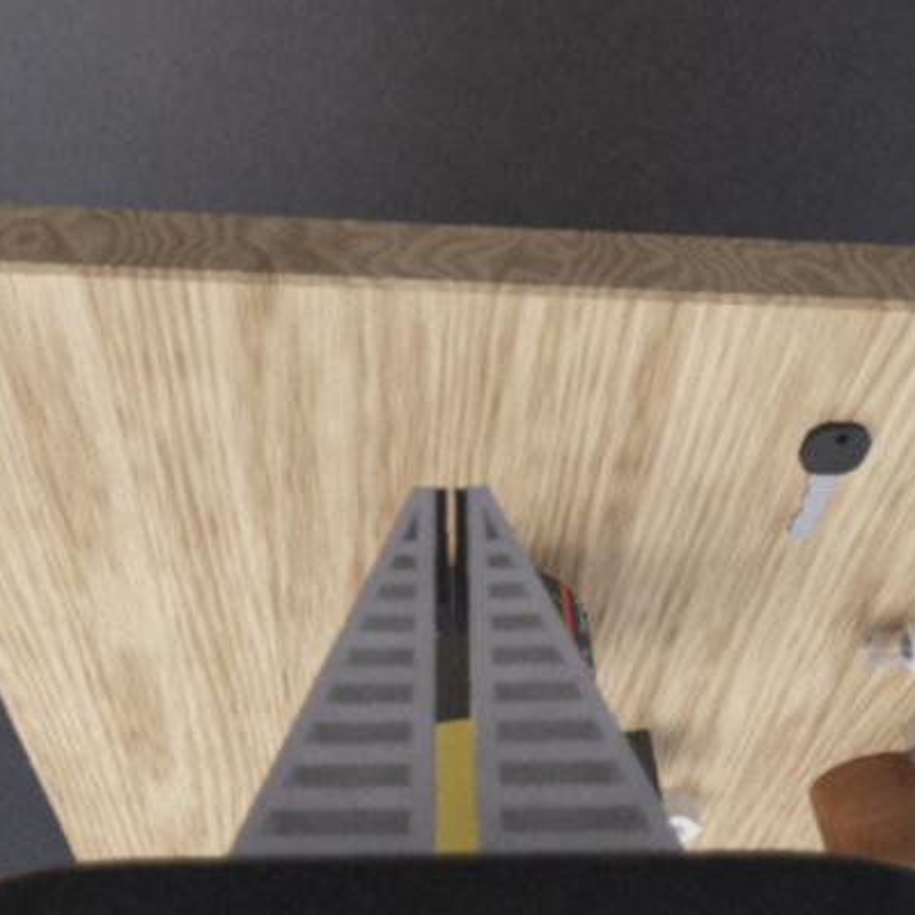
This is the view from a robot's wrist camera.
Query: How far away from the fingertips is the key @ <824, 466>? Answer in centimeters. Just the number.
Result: 18.3
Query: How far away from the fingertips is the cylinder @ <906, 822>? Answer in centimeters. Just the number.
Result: 33.5
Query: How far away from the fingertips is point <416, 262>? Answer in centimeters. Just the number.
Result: 12.6
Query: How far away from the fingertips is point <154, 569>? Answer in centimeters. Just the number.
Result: 20.7
